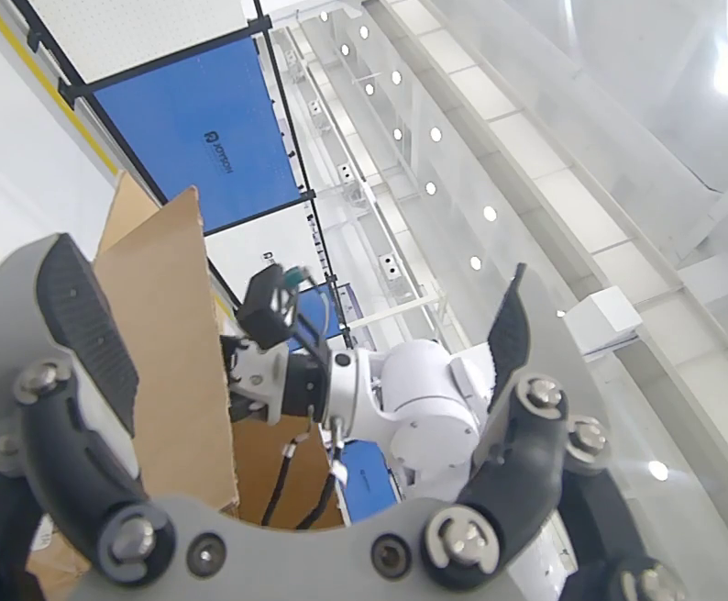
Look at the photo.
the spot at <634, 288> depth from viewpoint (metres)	7.72
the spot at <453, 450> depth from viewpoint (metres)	0.39
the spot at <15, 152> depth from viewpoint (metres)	1.48
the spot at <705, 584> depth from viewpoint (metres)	7.30
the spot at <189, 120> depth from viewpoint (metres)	2.48
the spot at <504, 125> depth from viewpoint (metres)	8.45
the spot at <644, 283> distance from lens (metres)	7.78
